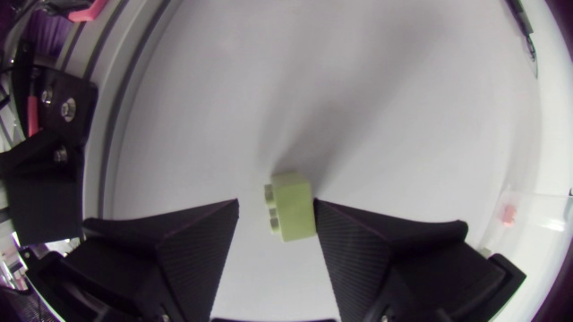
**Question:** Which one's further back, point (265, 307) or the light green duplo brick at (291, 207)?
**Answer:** Point (265, 307) is farther.

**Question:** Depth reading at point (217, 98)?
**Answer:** 12 cm, roughly.

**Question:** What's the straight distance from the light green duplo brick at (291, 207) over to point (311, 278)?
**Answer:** It comes to 9 cm.

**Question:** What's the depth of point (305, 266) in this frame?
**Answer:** Somewhere near 14 cm.

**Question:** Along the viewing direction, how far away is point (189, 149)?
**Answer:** It's 12 cm away.

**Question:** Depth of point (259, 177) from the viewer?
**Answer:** It's 13 cm away.

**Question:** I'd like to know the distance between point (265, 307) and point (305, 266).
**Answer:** Around 6 cm.

